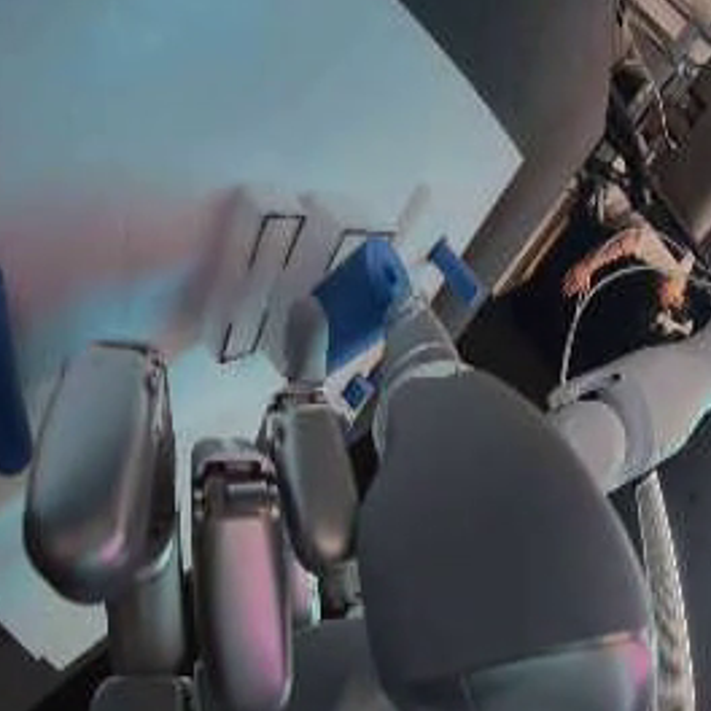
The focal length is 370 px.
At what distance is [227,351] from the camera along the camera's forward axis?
0.447ft

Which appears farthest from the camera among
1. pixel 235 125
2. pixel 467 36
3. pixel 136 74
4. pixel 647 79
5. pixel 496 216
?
pixel 647 79

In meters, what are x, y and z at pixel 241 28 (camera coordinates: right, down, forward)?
(-0.029, -0.065, 0.075)

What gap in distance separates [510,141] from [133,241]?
0.260 meters

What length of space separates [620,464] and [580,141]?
14.62 inches

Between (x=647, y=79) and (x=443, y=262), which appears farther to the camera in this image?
(x=647, y=79)

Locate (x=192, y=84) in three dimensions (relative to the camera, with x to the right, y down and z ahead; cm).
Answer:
(-4.0, -5.3, 7.6)

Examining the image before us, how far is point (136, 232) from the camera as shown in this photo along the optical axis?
0.089 m

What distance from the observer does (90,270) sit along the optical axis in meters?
0.083

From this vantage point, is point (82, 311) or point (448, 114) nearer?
point (82, 311)

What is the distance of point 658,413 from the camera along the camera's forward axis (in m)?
0.294

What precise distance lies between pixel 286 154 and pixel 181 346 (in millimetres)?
68

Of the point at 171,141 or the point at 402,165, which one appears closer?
the point at 171,141

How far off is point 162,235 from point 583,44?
12.55 inches

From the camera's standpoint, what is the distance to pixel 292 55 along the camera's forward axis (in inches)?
3.54

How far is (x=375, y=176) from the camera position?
0.513ft

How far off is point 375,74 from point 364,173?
3.8cm

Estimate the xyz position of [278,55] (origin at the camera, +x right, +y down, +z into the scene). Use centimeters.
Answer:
(-2.2, -6.6, 8.7)

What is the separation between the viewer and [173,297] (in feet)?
0.374

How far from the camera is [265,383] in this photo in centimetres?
20.2

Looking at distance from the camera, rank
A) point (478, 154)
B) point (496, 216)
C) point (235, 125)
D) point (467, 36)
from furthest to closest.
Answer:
point (496, 216), point (478, 154), point (467, 36), point (235, 125)

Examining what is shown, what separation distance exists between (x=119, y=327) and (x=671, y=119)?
166.8 cm

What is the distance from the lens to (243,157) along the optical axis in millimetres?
102
